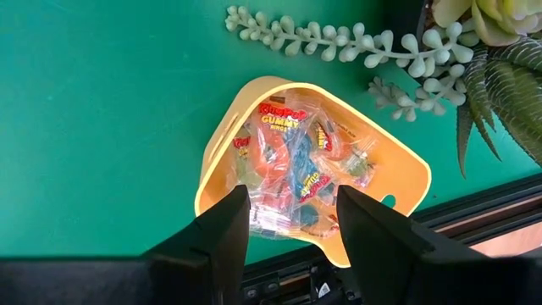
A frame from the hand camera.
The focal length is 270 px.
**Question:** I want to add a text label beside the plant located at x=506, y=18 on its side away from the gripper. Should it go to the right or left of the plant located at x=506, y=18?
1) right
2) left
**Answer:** 1) right

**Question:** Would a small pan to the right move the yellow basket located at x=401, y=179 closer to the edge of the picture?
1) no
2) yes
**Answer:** 1) no

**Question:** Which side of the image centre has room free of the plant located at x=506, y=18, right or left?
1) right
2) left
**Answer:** 2) left

